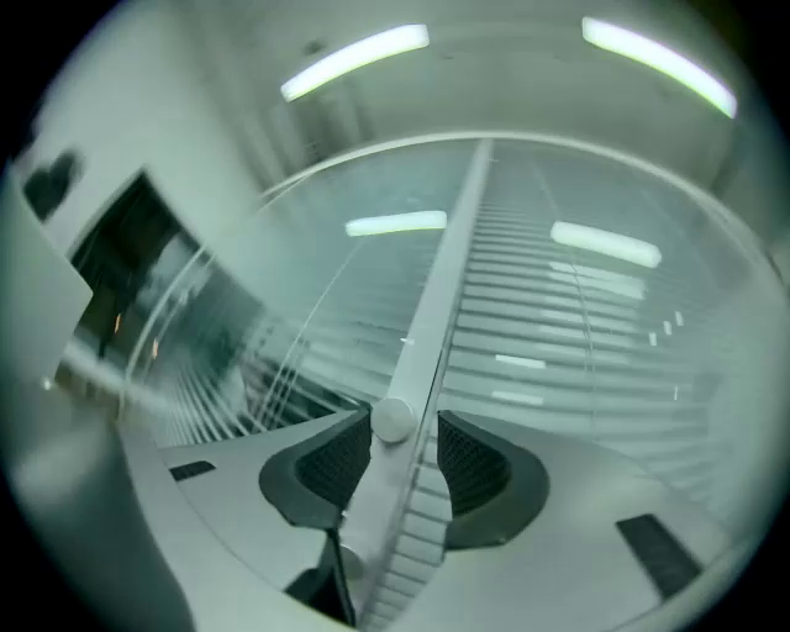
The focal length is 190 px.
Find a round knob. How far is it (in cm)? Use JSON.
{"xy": [393, 420], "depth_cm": 11.5}
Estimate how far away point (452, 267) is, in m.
0.193
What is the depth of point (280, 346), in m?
0.247
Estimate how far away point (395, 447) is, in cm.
11.4
